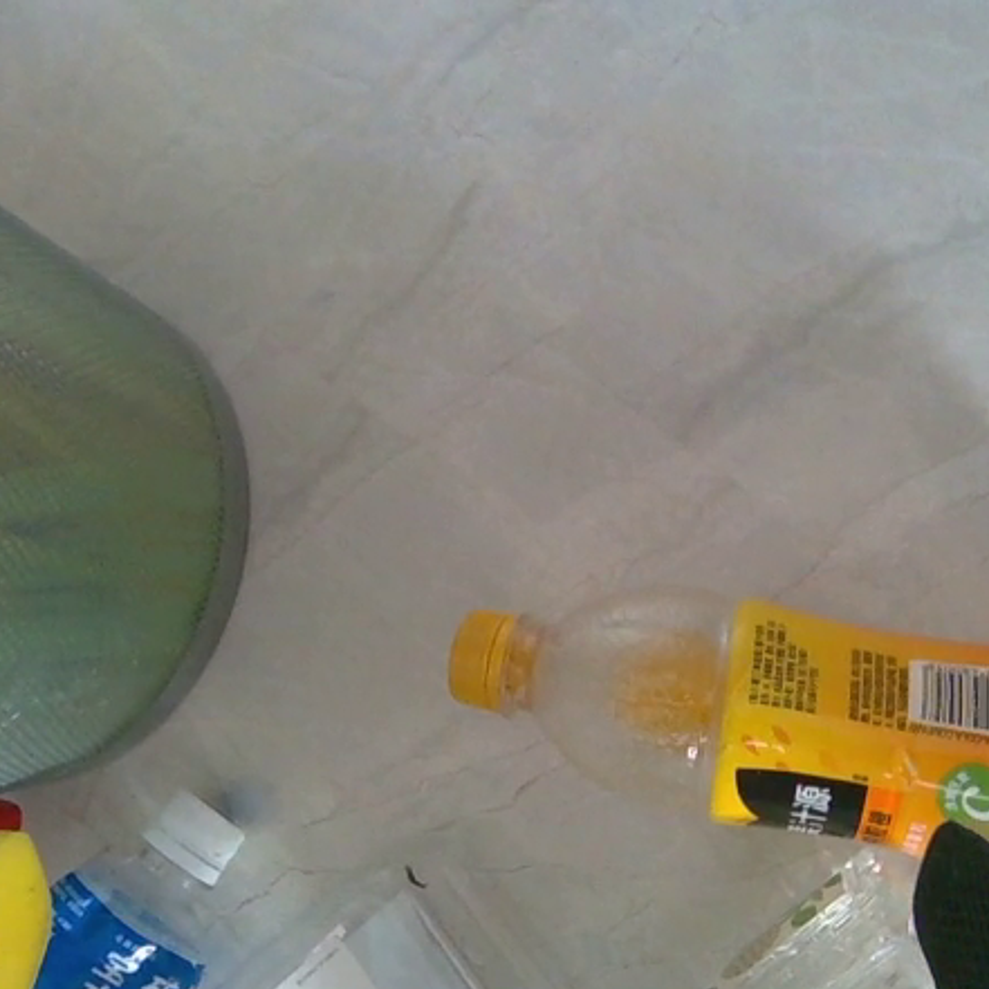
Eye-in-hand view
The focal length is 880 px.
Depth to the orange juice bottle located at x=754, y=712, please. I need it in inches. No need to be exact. 9 inches
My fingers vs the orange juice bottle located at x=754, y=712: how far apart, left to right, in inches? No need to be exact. Right by 3 inches
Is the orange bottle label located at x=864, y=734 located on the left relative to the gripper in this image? Nope
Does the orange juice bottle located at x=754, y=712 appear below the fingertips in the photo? Nope
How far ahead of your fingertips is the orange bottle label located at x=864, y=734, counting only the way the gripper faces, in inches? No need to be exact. 4 inches
